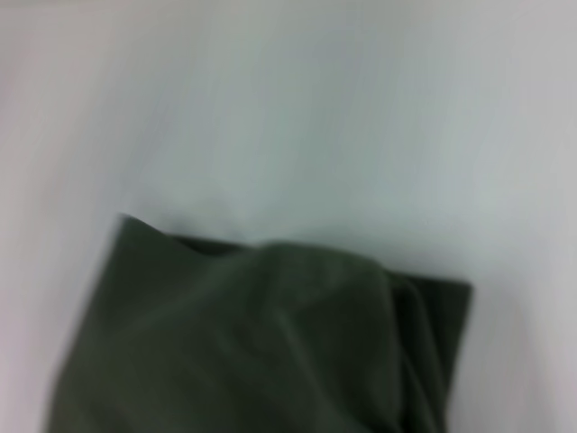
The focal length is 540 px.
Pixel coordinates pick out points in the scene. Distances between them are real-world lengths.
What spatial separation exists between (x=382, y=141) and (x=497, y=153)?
69 millimetres

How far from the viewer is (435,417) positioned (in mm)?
271

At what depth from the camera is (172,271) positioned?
348 millimetres

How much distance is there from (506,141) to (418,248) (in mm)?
78

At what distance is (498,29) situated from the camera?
0.33 m

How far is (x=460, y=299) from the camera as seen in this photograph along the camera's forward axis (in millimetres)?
286

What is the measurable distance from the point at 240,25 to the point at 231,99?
0.213 ft

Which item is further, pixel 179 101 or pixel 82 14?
pixel 82 14

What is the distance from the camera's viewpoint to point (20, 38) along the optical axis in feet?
1.86

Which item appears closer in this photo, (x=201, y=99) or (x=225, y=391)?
(x=225, y=391)

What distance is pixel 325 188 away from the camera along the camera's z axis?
0.35m

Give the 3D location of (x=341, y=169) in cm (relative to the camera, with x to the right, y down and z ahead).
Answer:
(3.1, -3.2, 35.2)

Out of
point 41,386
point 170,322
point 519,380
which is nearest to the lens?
point 519,380

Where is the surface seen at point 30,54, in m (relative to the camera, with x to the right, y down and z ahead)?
(-0.263, -0.163, 0.550)

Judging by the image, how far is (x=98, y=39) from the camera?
1.663 feet

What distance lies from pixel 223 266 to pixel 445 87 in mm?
175

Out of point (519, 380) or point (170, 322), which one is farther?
point (170, 322)

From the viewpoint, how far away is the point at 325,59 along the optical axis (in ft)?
1.26

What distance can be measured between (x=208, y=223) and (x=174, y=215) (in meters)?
0.03

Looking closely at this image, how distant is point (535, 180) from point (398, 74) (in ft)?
0.37

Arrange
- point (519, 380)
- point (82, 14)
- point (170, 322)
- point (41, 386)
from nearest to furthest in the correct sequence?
1. point (519, 380)
2. point (170, 322)
3. point (41, 386)
4. point (82, 14)

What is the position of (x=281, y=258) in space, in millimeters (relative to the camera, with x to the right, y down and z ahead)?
(-7, 23, 317)

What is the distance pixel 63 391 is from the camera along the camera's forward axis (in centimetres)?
35.0
